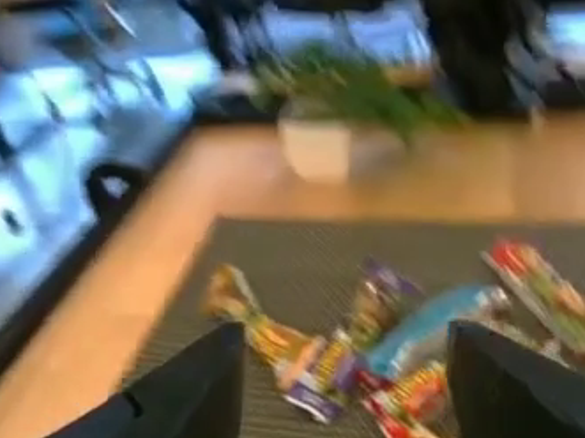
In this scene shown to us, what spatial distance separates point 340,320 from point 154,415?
0.379 m

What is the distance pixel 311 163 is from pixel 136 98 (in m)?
2.828

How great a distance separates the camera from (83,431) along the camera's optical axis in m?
0.064

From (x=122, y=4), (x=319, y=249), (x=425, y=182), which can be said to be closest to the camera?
(x=319, y=249)

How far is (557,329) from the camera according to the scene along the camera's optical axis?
1.227 feet

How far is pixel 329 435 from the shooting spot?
14.10 inches

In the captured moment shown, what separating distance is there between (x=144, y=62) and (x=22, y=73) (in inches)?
31.94

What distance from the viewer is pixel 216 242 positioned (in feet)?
1.803

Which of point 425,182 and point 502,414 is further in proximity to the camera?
point 425,182

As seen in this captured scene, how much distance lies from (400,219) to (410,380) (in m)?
0.209

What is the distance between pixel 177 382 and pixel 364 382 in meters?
0.307

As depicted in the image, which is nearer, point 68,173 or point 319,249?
point 319,249

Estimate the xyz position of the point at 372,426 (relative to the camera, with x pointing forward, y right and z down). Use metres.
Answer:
(0.358, 0.050, 0.132)

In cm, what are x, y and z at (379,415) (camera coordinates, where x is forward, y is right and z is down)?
(35.0, 5.3, 12.2)

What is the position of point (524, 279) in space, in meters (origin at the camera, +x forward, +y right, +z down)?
(0.418, 0.169, 0.045)

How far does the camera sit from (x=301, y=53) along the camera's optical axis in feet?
1.838

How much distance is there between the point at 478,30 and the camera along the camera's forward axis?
0.598m

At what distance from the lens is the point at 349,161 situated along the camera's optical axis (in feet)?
1.933

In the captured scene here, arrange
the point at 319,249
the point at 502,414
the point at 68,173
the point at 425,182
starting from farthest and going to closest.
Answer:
the point at 68,173
the point at 425,182
the point at 319,249
the point at 502,414

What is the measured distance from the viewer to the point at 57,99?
11.045ft

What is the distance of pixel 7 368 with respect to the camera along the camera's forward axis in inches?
17.75

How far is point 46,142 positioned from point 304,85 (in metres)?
2.744

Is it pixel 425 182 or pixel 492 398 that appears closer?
pixel 492 398
